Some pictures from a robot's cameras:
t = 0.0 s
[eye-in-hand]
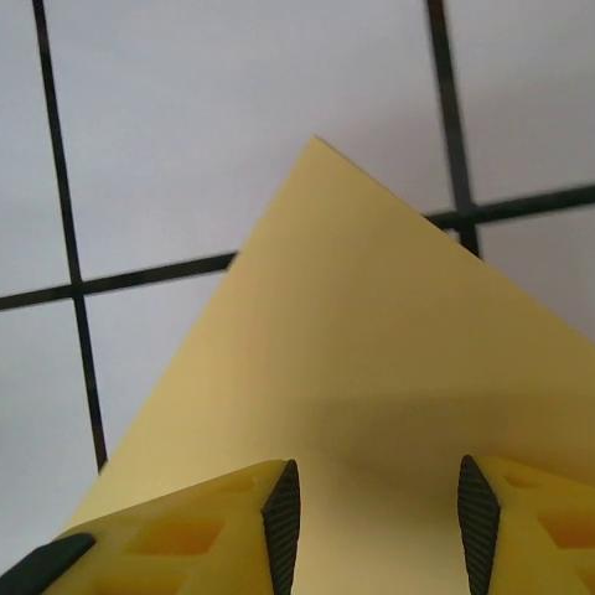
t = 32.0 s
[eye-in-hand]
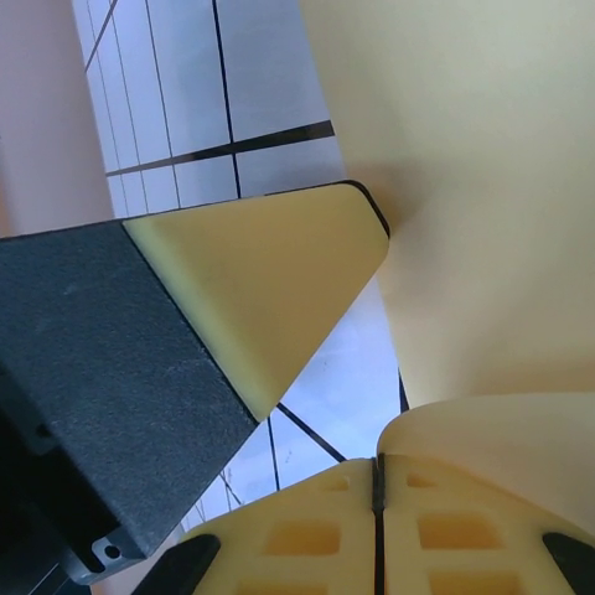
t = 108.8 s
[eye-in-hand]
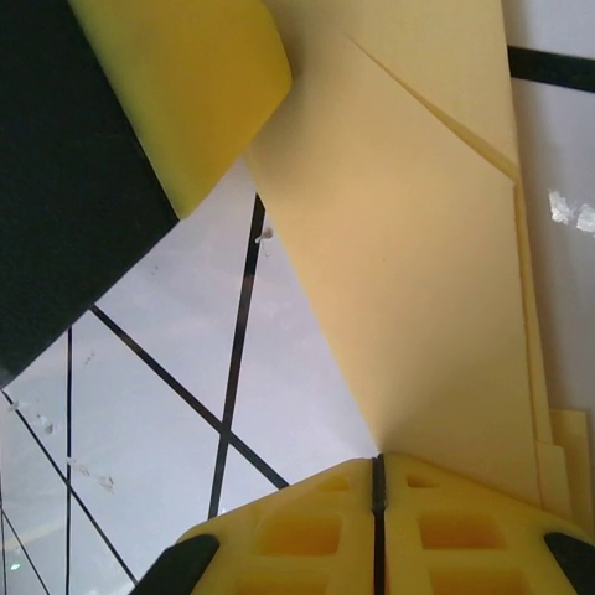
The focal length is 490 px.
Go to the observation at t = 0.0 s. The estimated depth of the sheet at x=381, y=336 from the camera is 10.0 cm.
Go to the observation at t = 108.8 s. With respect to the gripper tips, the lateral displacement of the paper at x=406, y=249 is 0.4 cm to the right.
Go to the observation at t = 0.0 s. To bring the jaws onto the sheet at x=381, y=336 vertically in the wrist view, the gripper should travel 2.2 cm up.
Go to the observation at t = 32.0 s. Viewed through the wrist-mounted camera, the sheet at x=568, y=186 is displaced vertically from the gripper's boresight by 5.6 cm up.
